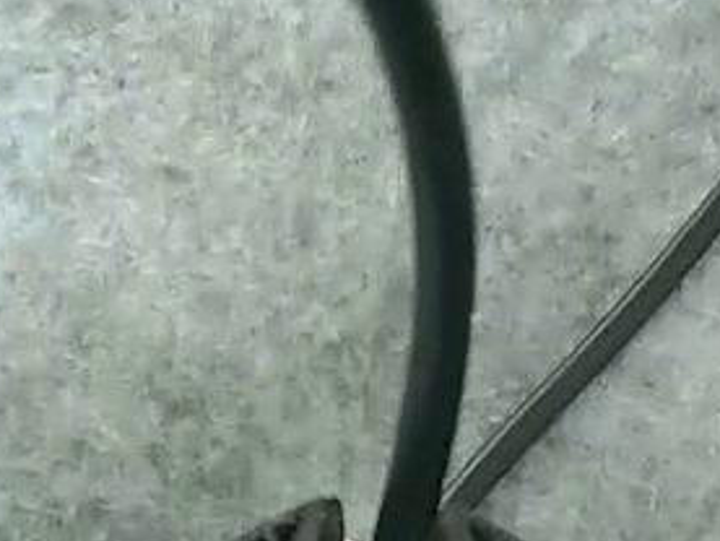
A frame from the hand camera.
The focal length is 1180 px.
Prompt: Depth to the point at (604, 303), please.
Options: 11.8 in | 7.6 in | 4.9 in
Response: 7.6 in

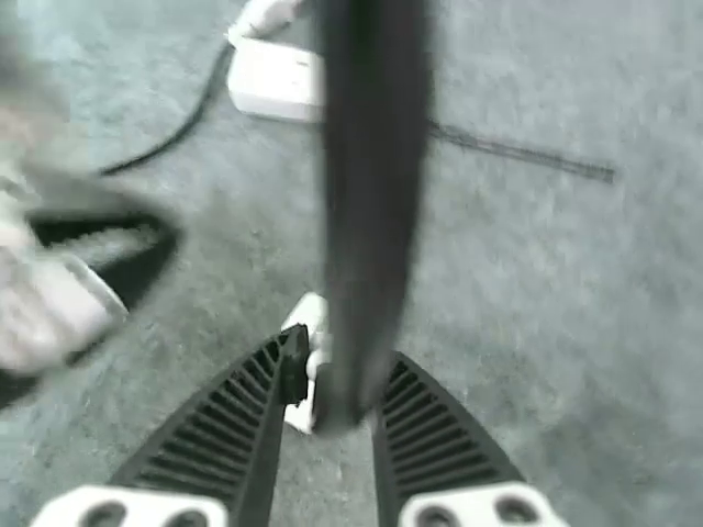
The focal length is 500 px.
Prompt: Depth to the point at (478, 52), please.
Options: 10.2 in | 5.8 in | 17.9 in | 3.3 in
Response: 10.2 in

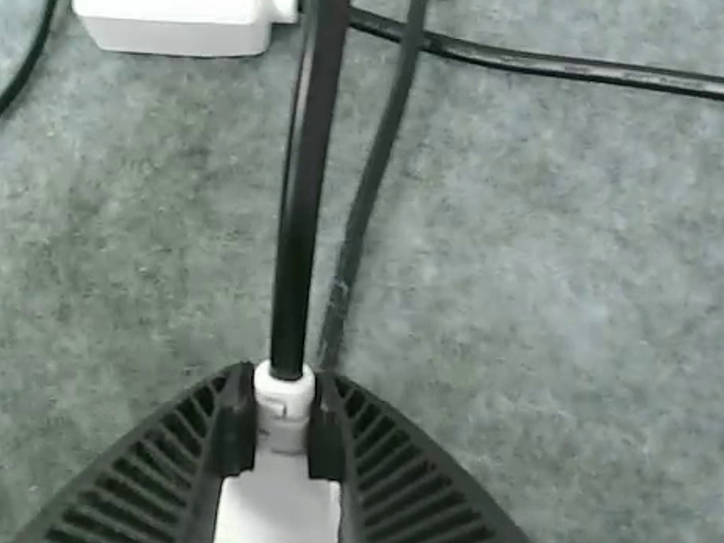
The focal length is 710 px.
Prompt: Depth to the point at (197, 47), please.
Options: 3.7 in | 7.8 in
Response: 7.8 in

